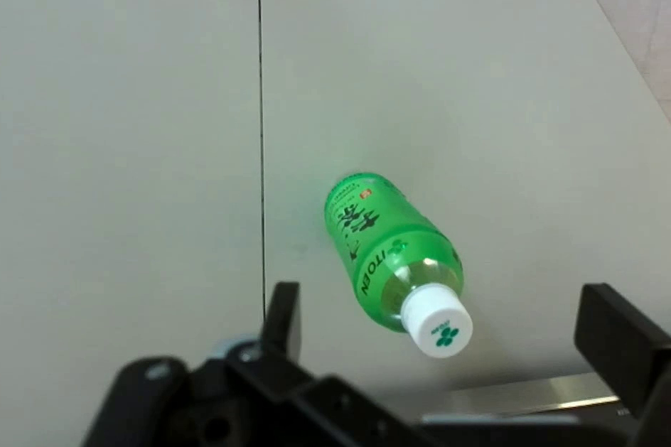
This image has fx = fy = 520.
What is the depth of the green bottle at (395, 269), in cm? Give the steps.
True span ~ 6.4 cm
Edge pixels: (360, 305), (436, 229)
Span in the image = sqrt((436 - 360)**2 + (305 - 229)**2) = 107 px
Distance from the camera = focal length * true span / span in the image = 520 * 6.4 / 107 = 31.1 cm
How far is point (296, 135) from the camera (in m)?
0.423
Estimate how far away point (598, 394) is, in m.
0.505
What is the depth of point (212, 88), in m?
0.400
